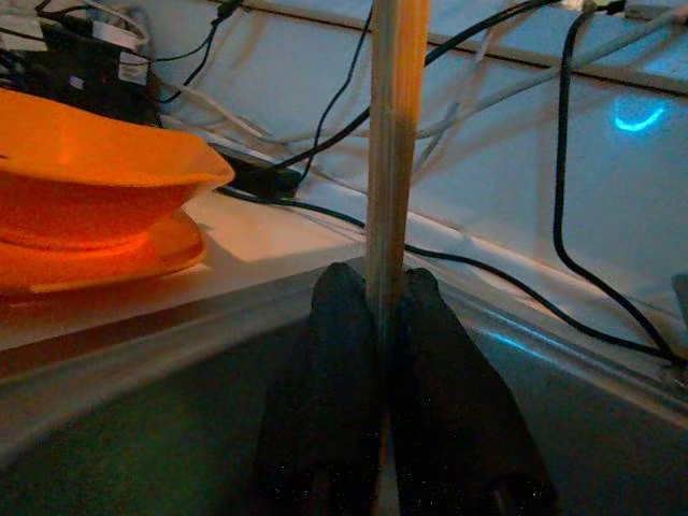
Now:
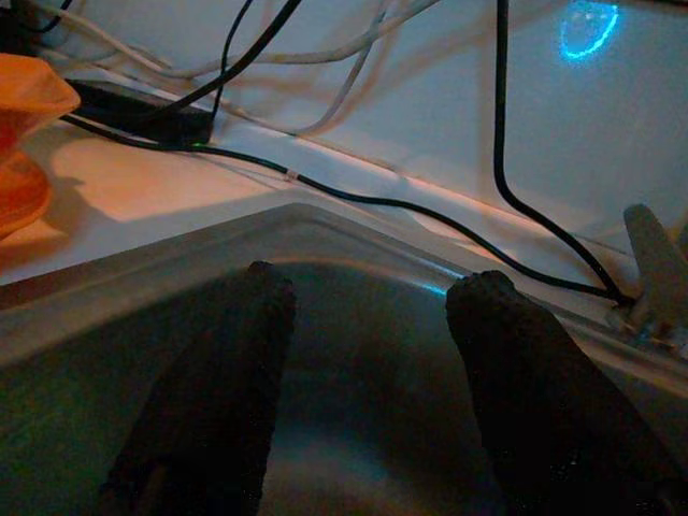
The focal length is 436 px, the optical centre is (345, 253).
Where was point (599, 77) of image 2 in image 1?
[648, 161]
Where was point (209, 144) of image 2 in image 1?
[295, 199]
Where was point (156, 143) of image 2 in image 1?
[254, 196]
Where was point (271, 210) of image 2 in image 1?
[355, 259]
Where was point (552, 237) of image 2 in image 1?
[605, 297]
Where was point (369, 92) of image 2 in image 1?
[440, 163]
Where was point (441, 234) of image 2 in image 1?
[500, 289]
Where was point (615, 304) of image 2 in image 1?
[668, 364]
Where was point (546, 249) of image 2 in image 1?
[599, 309]
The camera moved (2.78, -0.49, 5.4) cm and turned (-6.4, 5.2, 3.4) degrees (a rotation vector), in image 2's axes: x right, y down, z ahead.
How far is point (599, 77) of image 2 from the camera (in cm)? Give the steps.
Match in image 1: (648, 161)
Lens distortion: small
Corrected for the turn = (648, 161) rotated by (6.4, -5.2, -3.4) degrees = (594, 99)
Disparity in y = 99 - 77 = 22 px
Pixels from centre = 99 - 253 = -154 px
Depth = (focal length * move down - pixels from centre * move ahead) / disparity = (436 * (-0.49) - (-154) * 5.4) / 22 = (-213.64 - (-831.6)) / 22 = 617.96 / 22 = 28.1 cm
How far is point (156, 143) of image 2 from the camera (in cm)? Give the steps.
Match in image 1: (254, 196)
Lens distortion: small
Corrected for the turn = (254, 196) rotated by (6.4, -5.2, -3.4) degrees = (205, 151)
Disparity in x = 205 - 156 = 49 px
Pixels from centre = 205 - 345 = -140 px
Depth = (focal length * move right - pixels from centre * move ahead) / disparity = (436 * 2.78 - (-140) * 5.4) / 49 = (1212.08 - (-756)) / 49 = 1968.08 / 49 = 40.2 cm
